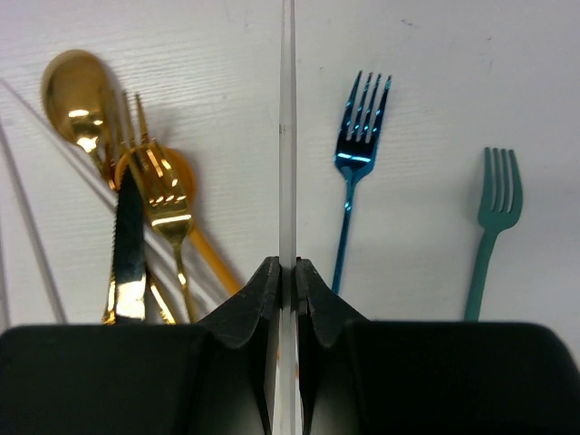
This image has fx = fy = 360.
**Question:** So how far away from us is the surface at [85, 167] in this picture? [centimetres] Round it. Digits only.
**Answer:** 21

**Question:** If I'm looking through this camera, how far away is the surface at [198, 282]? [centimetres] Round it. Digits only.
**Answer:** 22

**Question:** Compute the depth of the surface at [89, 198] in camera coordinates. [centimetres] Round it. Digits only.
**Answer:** 21

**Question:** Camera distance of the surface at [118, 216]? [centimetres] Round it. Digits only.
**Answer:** 20

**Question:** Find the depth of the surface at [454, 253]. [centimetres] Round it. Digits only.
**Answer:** 22

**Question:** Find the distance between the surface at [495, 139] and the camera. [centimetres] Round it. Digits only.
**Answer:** 20

